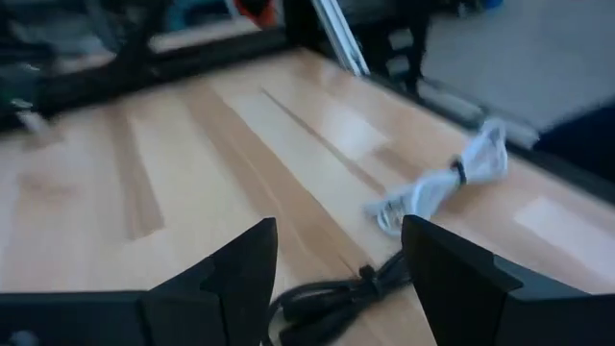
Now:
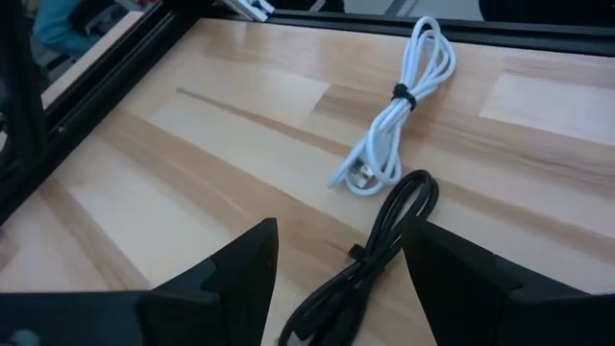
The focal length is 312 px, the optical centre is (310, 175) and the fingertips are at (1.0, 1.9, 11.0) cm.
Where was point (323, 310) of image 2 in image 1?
[314, 303]
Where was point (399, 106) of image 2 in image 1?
[452, 177]
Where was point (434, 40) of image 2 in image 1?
[496, 148]
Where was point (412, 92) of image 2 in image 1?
[466, 174]
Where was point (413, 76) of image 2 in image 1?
[471, 163]
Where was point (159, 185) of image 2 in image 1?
[210, 149]
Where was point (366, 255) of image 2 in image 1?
[374, 277]
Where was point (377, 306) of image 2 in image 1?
[361, 326]
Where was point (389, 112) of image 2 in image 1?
[441, 178]
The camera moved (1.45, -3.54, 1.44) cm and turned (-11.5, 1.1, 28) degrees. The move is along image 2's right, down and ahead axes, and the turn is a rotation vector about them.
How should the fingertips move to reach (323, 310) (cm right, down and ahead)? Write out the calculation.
Same point in image 1: (314, 303)
Lens distortion: small
Without the rotation = (314, 303) rotated by (11.5, -1.1, -28) degrees = (350, 223)
Disparity in y = 223 − 310 = -87 px
Pixels from centre = 223 − 175 = 48 px
Depth = (focal length × move down − pixels from centre × move ahead) / disparity = (312 × (-3.54) − 48 × 1.44) / (-87) = (-1104.48 − 69.12) / (-87) = -1173.6 / (-87) = 13.5 cm
Right of the camera = (x − centre x) × depth / focal length = (323 − 310) × 13.5 / 312 = 0.6 cm
Down from the camera = (y − centre y) × depth / focal length = (310 − 175) × 13.5 / 312 = 5.8 cm
From the fingertips = (right, down, depth) − fingertips = (0.6, 5.8, 13.5) − (1.0, 1.9, 11.0) = (-0.4, 3.9, 2.5) cm
Between the fingers? no
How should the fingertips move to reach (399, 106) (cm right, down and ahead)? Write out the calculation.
Same point in image 1: (452, 177)
Lens distortion: small
Without the rotation = (452, 177) rotated by (11.5, -1.1, -28) degrees = (419, 48)
Disparity in y = 48 − 106 = -58 px
Pixels from centre = 48 − 175 = -127 px
Depth = (focal length × move down − pixels from centre × move ahead) / disparity = (312 × (-3.54) − (-127) × 1.44) / (-58) = (-1104.48 − (-182.88)) / (-58) = -921.6 / (-58) = 15.9 cm
Right of the camera = (x − centre x) × depth / focal length = (399 − 310) × 15.9 / 312 = 4.5 cm
Down from the camera = (y − centre y) × depth / focal length = (106 − 175) × 15.9 / 312 = -3.5 cm
From the fingertips = (right, down, depth) − fingertips = (4.5, -3.5, 15.9) − (1.0, 1.9, 11.0) = (3.5, -5.4, 4.9) cm
Between the fingers? no
